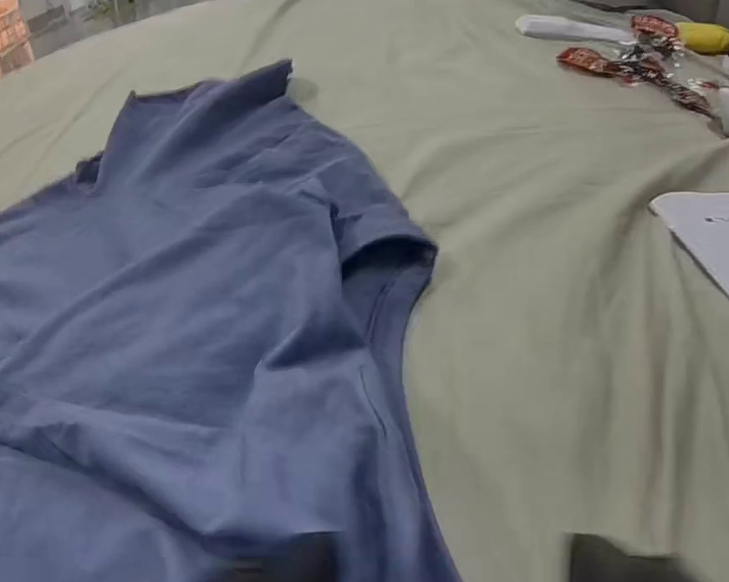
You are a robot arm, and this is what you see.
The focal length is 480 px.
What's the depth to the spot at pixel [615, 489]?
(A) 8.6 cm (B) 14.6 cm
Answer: B
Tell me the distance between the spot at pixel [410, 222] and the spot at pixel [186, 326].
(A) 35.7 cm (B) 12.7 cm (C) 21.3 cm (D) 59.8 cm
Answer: B
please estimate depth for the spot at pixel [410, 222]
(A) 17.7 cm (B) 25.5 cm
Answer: B
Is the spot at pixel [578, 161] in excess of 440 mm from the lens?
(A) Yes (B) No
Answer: B
